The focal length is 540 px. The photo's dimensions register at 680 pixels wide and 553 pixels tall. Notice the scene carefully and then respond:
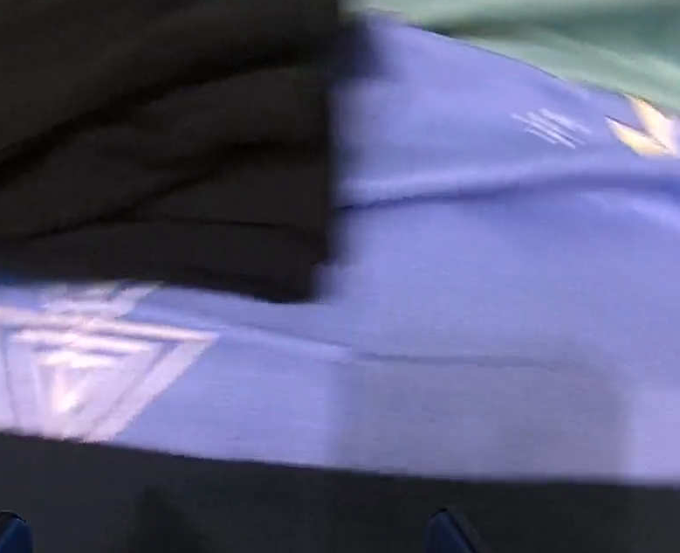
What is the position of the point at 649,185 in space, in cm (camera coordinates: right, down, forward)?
(15.6, -5.1, 23.4)

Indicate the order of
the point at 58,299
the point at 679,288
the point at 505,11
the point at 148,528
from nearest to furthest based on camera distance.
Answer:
the point at 148,528 < the point at 58,299 < the point at 679,288 < the point at 505,11

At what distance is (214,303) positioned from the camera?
196 mm

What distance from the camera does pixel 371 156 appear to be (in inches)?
9.28

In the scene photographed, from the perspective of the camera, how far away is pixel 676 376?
0.638ft

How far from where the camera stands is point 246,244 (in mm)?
187

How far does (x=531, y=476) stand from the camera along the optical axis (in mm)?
168

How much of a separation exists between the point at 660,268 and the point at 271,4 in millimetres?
200

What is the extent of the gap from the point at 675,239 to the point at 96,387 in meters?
0.271

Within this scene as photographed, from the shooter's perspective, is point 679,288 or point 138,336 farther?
point 679,288

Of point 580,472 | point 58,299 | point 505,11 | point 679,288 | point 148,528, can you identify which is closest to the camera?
point 148,528

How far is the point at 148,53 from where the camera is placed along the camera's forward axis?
0.555 ft

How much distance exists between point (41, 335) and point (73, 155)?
0.072 metres

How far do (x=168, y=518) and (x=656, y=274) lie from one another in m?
0.230

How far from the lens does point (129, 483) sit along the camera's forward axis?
6.17 inches

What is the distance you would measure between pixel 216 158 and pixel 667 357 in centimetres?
19.7

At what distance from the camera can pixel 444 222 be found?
226 mm

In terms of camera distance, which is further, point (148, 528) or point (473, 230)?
point (473, 230)

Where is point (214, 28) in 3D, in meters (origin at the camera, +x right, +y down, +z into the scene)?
(-0.040, -0.089, 0.173)

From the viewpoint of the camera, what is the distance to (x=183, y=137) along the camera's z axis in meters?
0.171

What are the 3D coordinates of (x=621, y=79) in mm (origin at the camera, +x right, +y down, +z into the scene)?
(197, -140, 318)

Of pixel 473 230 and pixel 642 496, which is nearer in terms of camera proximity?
pixel 642 496

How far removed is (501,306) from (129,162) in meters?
0.146
